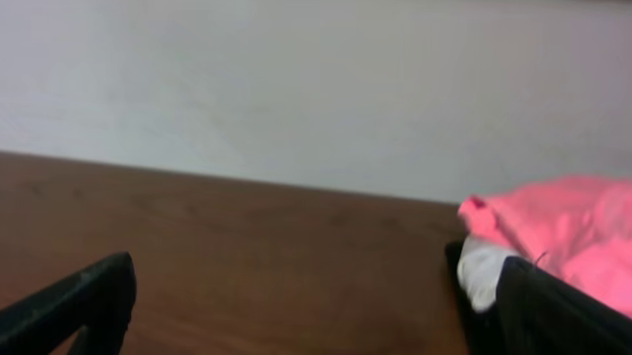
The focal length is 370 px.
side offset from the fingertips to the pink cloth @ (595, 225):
23.2cm right.
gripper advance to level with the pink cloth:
18.1cm.
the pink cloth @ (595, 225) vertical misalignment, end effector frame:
11.3cm down.
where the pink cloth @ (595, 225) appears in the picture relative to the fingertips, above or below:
Above.
